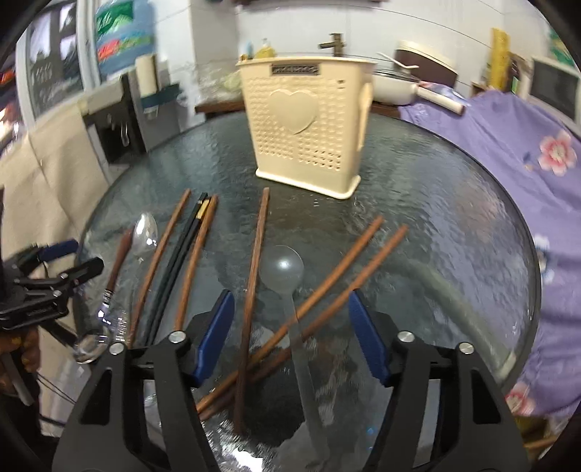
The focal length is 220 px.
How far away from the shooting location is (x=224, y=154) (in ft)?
1.207

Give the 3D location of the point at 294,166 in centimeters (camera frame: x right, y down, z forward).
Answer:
(0.5, -8.2, 25.9)

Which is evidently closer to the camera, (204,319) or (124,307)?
(204,319)

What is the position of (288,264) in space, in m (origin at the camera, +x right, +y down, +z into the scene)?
(-0.002, 0.026, 0.193)

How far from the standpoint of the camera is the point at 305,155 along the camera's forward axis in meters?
0.241

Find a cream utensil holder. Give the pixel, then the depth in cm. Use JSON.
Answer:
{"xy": [309, 122], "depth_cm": 20.8}

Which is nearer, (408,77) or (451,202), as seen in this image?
(451,202)

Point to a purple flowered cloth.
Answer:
(507,144)

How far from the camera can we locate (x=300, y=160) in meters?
0.251

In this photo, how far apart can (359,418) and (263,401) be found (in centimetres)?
6.4

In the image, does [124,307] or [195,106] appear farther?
[195,106]

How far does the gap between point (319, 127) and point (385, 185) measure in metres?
0.127

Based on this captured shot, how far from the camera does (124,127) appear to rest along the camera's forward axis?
65.3 centimetres

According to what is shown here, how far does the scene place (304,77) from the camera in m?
0.173

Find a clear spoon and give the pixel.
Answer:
(282, 269)

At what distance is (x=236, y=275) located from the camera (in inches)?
7.37

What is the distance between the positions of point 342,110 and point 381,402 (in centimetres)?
24.0

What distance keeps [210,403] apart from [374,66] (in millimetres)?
313

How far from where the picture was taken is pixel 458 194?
0.264m

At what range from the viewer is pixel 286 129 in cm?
22.8
